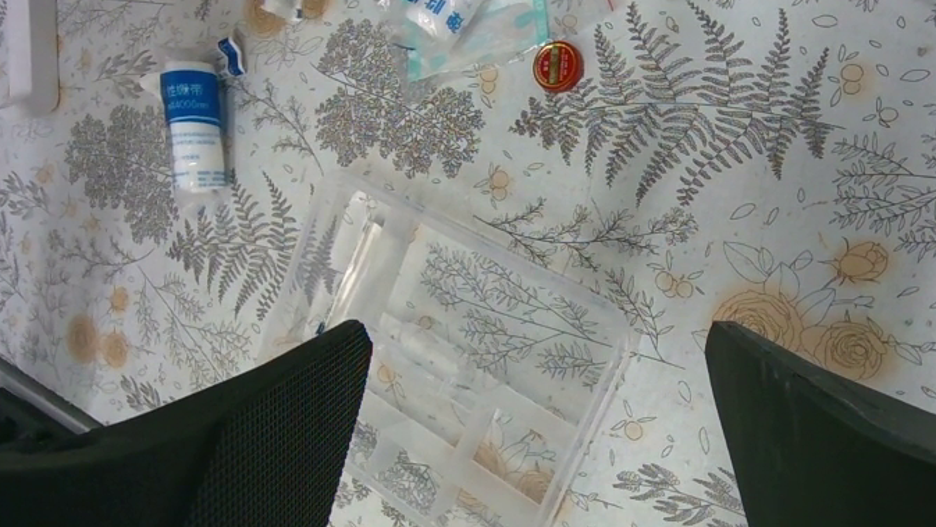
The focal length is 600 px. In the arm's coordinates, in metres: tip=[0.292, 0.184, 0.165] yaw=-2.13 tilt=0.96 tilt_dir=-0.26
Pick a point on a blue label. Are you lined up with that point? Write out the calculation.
Blue label: pixel (189, 88)
Spot straight below the gripper: (669, 301)
Error right in the picture: about -0.297 m
Error up in the picture: about 0.135 m
Picture right, in the arm's axes = (cos(yaw), sin(yaw)) = (cos(-2.13), sin(-2.13)) = (-0.531, -0.848)
Picture up, in the arm's axes = (-sin(yaw), cos(yaw)) = (0.848, -0.531)
Move = error right * picture right + error up * picture up = -0.297 * (-0.531, -0.848) + 0.135 * (0.848, -0.531) = (0.272, 0.180) m
New position = tip + move = (0.292, 0.184) + (0.272, 0.180) = (0.564, 0.364) m
Length of the move = sqrt(0.272^2 + 0.180^2) = 0.326 m
Lined up (within 0.02 m)? 0.326 >= 0.02, so no
